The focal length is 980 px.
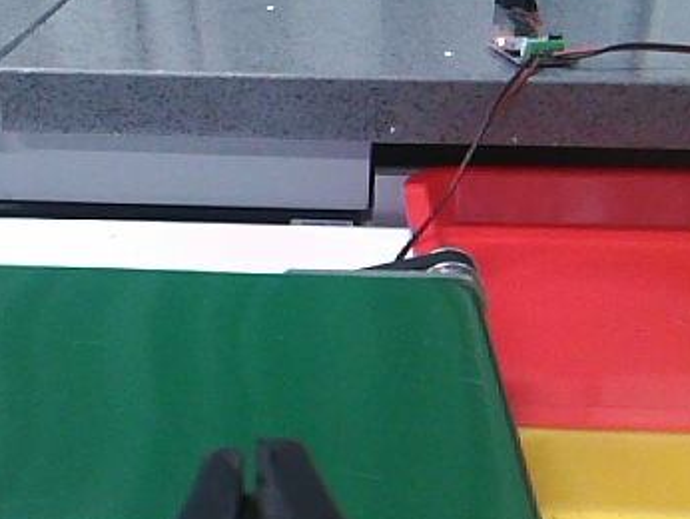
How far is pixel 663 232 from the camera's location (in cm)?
59.9

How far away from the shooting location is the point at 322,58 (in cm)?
57.9

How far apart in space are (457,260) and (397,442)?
4.93 inches

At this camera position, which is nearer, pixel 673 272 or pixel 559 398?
pixel 559 398

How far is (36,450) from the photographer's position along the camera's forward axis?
0.291m

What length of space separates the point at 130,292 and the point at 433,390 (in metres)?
0.126

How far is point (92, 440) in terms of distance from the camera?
0.971 ft

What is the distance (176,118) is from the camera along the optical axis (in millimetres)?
558

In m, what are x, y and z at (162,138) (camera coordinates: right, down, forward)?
(-0.107, -0.071, 0.569)

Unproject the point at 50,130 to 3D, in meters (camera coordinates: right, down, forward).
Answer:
(-0.172, -0.075, 0.561)

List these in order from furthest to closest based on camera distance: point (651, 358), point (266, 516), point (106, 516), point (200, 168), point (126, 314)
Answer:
1. point (200, 168)
2. point (651, 358)
3. point (126, 314)
4. point (106, 516)
5. point (266, 516)

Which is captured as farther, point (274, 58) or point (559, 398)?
point (274, 58)

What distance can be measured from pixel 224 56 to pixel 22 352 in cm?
28.9

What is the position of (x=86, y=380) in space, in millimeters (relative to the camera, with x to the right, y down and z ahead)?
(-87, 41, 323)

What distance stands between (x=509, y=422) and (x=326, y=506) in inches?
8.97

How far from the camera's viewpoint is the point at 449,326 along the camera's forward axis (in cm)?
36.4

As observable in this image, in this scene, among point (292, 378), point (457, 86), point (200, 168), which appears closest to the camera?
point (292, 378)

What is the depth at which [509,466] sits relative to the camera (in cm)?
29.6

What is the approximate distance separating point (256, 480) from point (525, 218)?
1.647ft

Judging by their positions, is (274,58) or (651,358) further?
(274,58)

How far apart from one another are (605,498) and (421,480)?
122 mm

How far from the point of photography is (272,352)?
0.343 meters

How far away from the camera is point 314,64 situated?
22.45 inches
